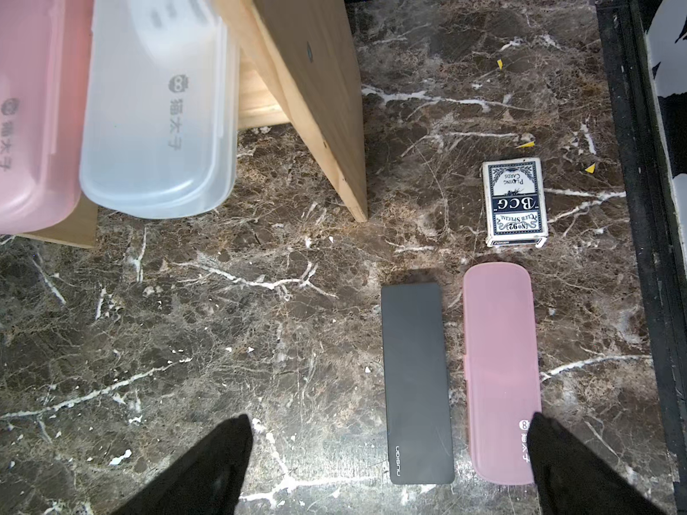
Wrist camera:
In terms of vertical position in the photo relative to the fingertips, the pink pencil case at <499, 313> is further up.
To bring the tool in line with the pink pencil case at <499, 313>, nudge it right.
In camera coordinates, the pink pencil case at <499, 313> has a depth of 32.5 cm.
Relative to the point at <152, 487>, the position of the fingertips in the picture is higher.
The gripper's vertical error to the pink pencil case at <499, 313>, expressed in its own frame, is 10.4 cm down.
